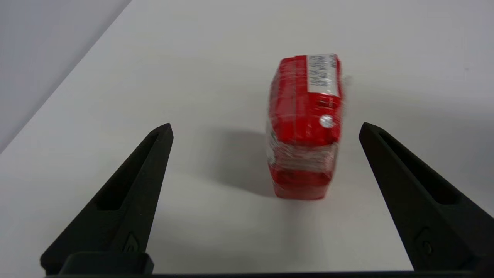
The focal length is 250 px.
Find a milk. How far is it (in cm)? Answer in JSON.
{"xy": [305, 127], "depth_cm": 10.6}
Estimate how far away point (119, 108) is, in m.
0.250
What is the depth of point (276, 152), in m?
0.117
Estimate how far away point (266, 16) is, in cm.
28.0
